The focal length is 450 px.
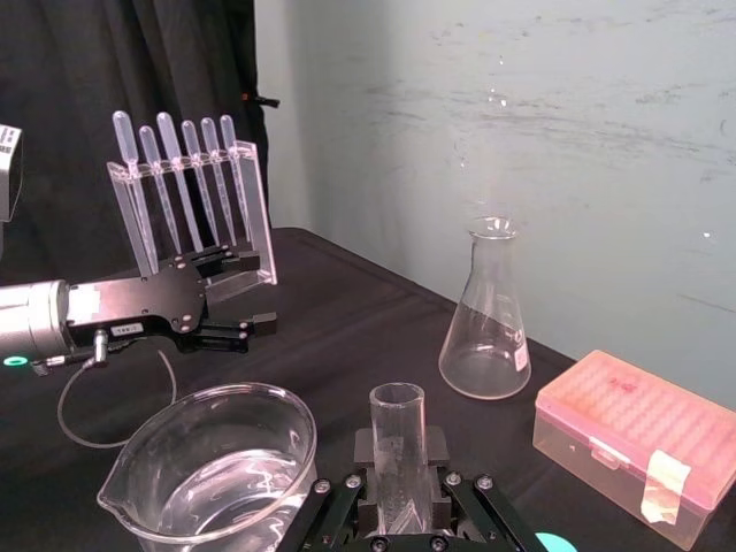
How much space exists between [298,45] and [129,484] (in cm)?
115.0

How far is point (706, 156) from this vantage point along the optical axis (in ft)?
1.730

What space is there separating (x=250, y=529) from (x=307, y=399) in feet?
0.800

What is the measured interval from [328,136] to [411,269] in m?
0.410

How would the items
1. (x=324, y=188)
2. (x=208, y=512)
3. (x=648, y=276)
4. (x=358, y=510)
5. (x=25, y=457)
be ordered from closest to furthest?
1. (x=358, y=510)
2. (x=208, y=512)
3. (x=25, y=457)
4. (x=648, y=276)
5. (x=324, y=188)

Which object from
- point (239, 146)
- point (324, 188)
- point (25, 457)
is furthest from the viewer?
point (324, 188)

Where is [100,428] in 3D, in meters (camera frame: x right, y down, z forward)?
(-0.240, 0.132, 0.399)

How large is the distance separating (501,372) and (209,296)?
0.383 metres

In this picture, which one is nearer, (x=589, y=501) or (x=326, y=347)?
(x=589, y=501)

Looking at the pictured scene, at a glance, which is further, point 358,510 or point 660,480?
point 660,480

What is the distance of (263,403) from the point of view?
0.257 metres

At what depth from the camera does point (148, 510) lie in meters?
0.221

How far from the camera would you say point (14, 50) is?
885 millimetres

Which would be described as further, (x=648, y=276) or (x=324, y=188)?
(x=324, y=188)

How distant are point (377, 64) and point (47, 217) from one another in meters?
0.821

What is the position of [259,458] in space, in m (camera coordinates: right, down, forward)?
(-0.068, 0.110, 0.278)

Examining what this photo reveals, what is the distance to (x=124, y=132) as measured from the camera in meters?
0.455

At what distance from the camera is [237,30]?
102.0cm

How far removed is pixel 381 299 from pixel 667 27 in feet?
1.511

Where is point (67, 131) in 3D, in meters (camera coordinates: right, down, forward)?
(-0.659, -0.323, 0.974)

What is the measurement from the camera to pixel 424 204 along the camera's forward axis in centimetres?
95.2

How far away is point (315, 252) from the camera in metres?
0.716

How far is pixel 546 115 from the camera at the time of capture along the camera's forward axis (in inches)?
26.35
